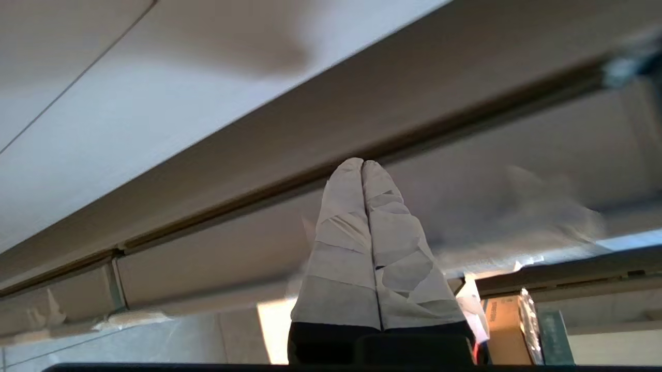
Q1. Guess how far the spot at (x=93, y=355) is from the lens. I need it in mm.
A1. 955 millimeters

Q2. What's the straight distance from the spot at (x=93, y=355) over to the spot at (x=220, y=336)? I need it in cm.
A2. 43.4 centimeters

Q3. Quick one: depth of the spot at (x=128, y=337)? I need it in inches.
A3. 41.0 inches

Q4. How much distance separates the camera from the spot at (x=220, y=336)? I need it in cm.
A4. 129.8 centimeters

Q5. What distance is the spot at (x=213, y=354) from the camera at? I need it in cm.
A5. 125.2 centimeters

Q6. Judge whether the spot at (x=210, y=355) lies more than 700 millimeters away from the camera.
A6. yes

